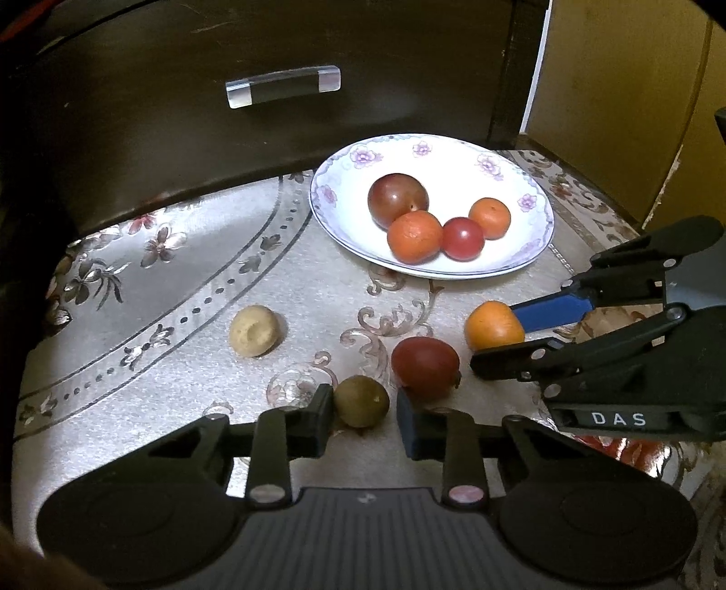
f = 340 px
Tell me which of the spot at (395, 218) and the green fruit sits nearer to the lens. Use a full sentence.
Between the green fruit and the spot at (395, 218), the nearer to the camera turns out to be the green fruit.
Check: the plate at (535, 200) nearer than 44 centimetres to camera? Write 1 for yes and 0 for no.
1
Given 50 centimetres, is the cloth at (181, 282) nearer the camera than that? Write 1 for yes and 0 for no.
1
